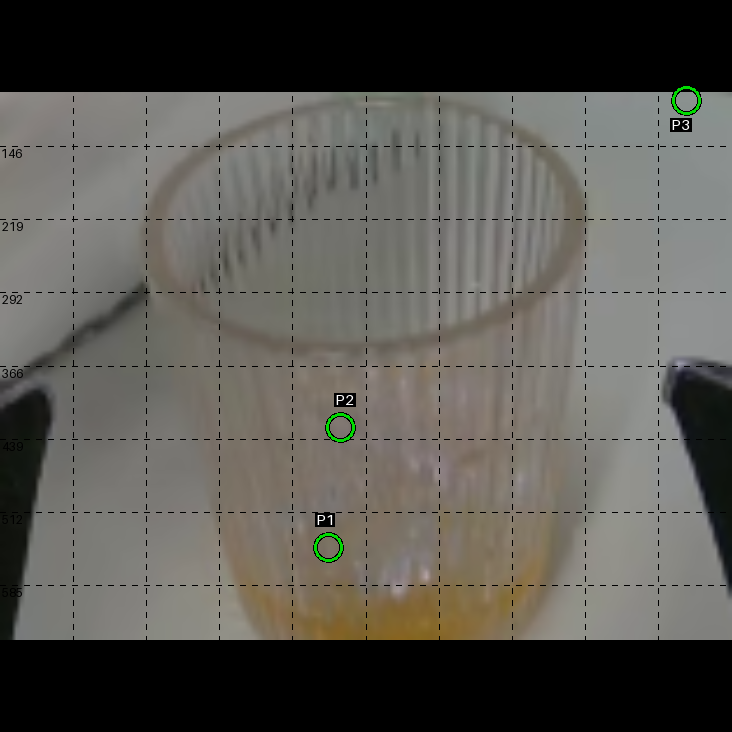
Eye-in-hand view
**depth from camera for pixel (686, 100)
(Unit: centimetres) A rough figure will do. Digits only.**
34

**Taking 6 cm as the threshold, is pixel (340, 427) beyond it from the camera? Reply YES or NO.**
YES

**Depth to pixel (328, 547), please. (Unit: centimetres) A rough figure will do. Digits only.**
15

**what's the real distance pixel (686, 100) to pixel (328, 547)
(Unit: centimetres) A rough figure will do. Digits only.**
26

